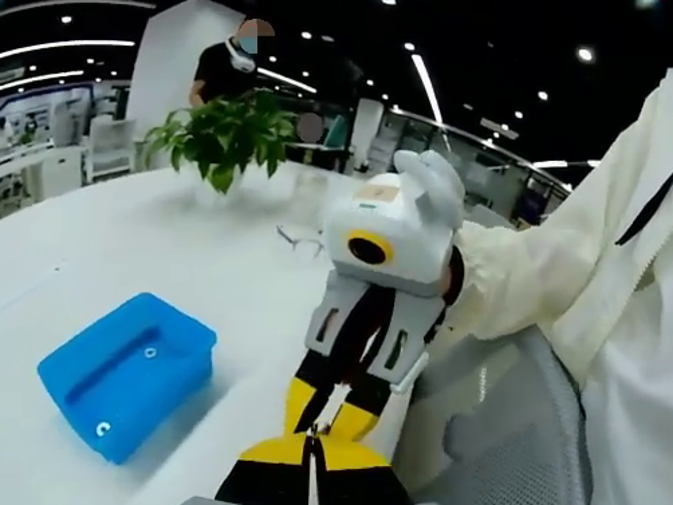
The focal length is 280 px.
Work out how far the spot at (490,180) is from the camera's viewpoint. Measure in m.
5.042 meters
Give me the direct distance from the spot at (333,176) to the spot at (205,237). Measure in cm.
114.0 centimeters
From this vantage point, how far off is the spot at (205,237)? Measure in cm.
53.7 centimeters
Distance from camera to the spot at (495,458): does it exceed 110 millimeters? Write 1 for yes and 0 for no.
1
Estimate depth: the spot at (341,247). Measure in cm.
16.7 centimeters
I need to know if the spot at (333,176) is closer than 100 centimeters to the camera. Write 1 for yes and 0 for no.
0
